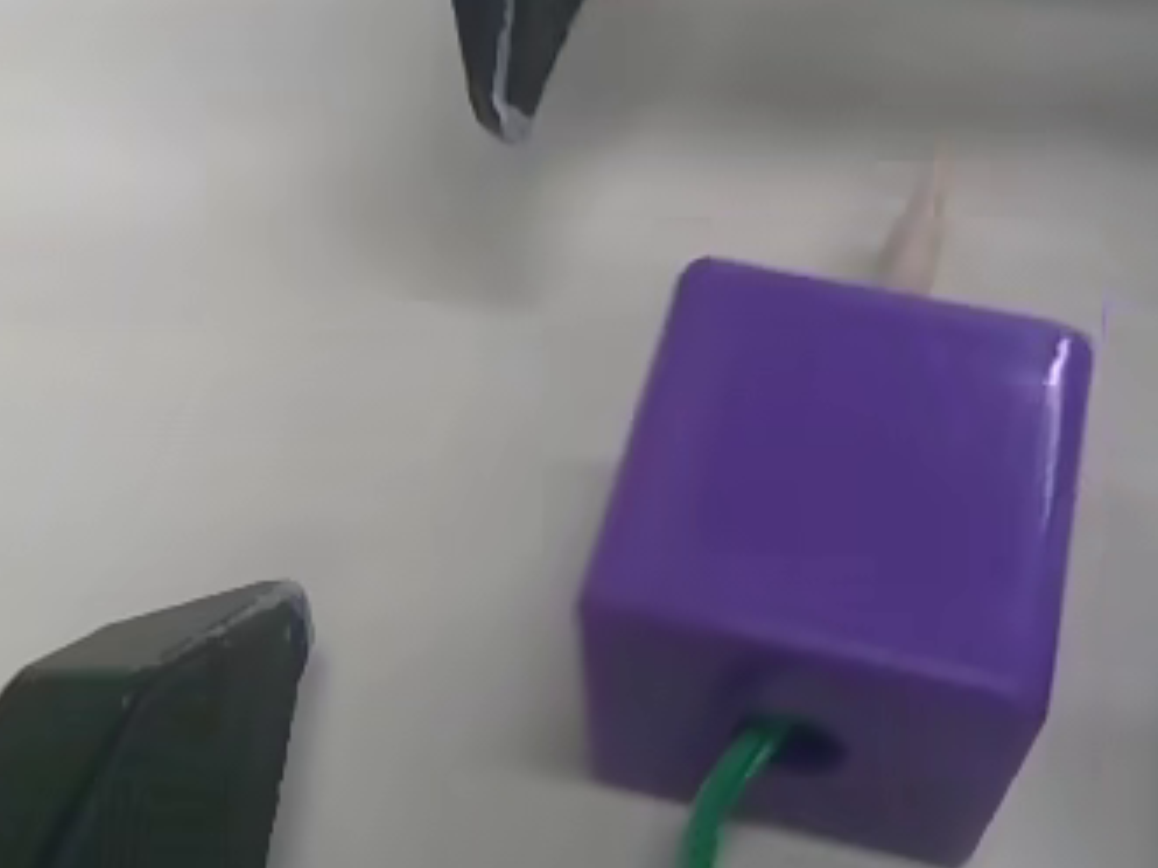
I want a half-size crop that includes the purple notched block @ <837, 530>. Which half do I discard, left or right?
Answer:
Left.
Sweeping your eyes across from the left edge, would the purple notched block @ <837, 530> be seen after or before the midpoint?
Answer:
After.
